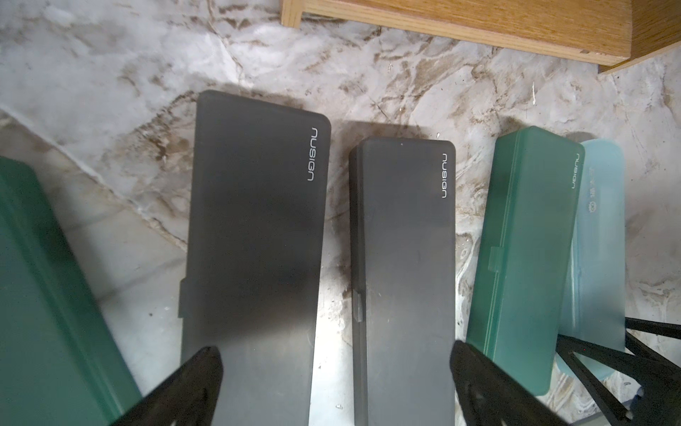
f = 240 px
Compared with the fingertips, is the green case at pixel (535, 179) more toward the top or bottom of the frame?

The green case at pixel (535, 179) is closer to the top edge than the fingertips.

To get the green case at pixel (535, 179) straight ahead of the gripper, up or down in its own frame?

In the end effector's frame, the vertical direction toward the green case at pixel (535, 179) is up.

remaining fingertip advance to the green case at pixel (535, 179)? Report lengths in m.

The green case at pixel (535, 179) is 0.114 meters ahead.

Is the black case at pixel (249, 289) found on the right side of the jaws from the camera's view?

Nope

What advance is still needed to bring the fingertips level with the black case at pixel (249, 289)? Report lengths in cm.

About 3.4 centimeters, forward only.

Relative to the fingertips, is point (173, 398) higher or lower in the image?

In the image, point (173, 398) appears lower than the fingertips.

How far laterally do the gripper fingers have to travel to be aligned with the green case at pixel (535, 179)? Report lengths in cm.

15.3 centimeters to the right, more or less.

